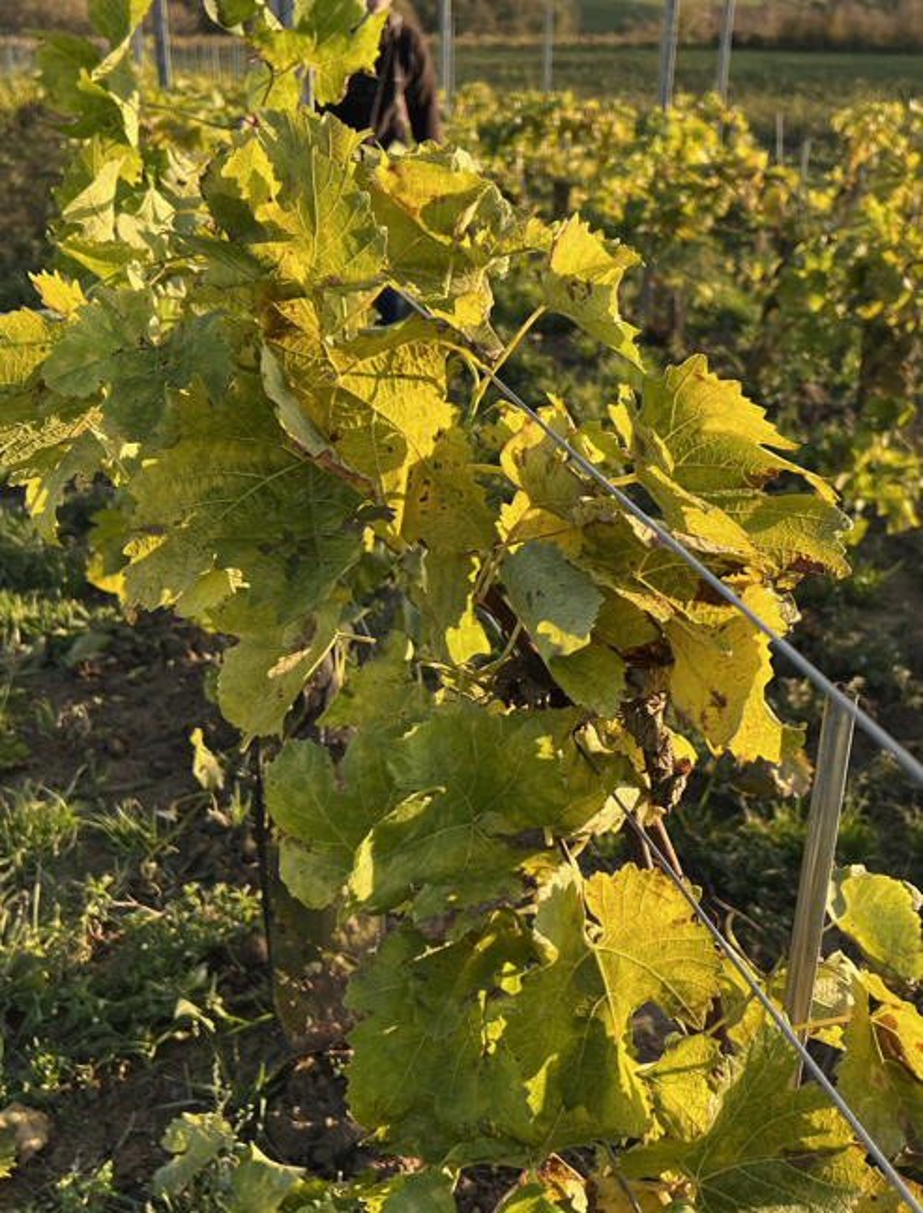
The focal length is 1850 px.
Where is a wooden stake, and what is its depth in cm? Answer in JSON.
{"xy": [817, 863], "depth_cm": 112.6}
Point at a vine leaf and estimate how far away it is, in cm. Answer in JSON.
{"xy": [605, 993], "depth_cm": 114.3}
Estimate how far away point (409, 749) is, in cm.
111.1
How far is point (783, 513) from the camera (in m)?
1.14
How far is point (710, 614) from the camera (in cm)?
109.9
